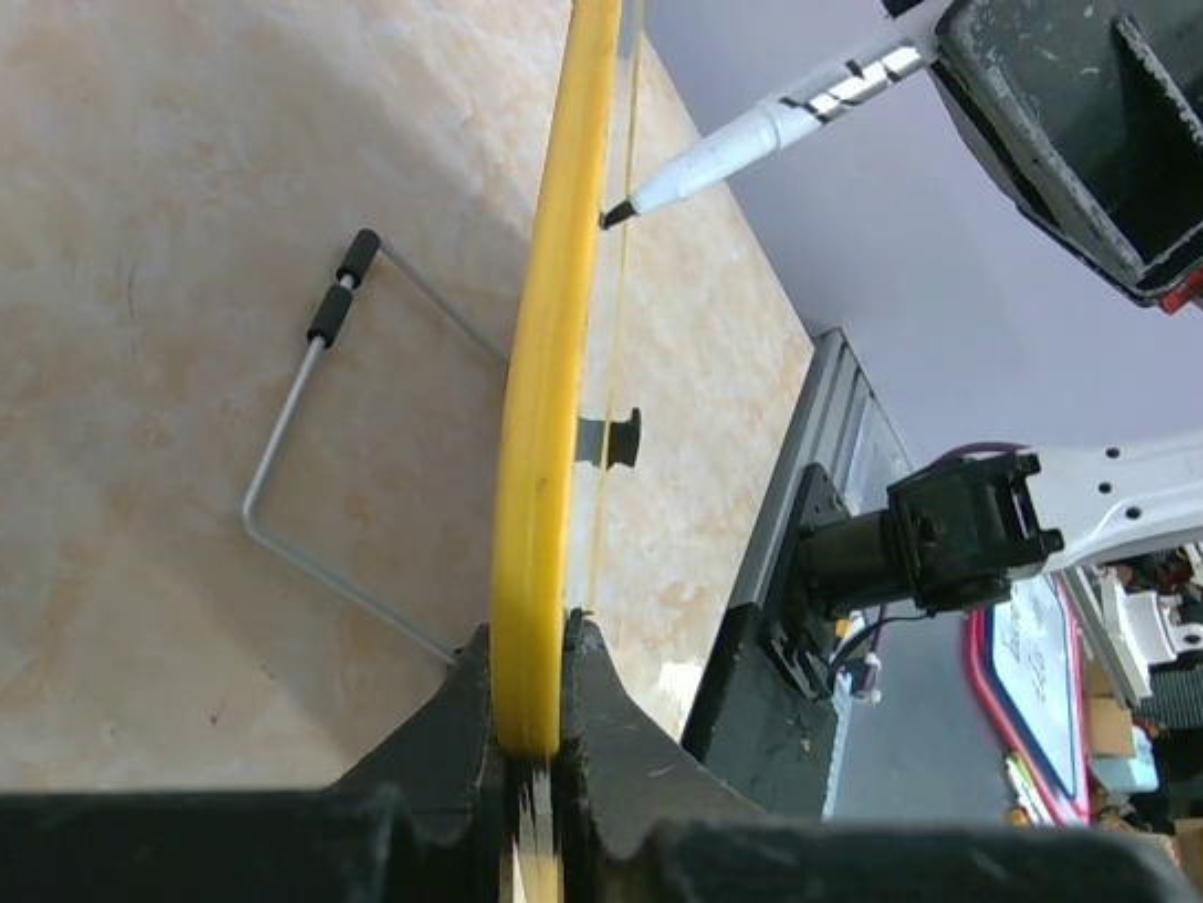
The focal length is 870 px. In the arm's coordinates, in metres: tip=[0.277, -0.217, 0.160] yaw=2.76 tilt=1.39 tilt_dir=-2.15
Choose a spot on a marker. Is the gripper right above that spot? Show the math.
Marker: pixel (903, 49)
Where the gripper would land: (171, 752)
Gap right in the image ≈ 0.020 m
Gap up in the image ≈ 0.100 m
Image right, in the arm's axes = (cos(yaw), sin(yaw)) = (cos(2.76), sin(2.76)) = (-0.928, 0.372)
Image up, in the arm's axes = (-sin(yaw), cos(yaw)) = (-0.372, -0.928)
Move = gap right × image right + gap up × image up = 0.020 × (-0.928, 0.372) + 0.100 × (-0.372, -0.928) = (-0.056, -0.085) m
New position = tip + move = (0.277, -0.217) + (-0.056, -0.085) = (0.221, -0.302) m
Distance to move = √((-0.056)² + (-0.085)²) = 0.102 m
Lined up (within 0.02 m)? 0.102 ≥ 0.02, so no
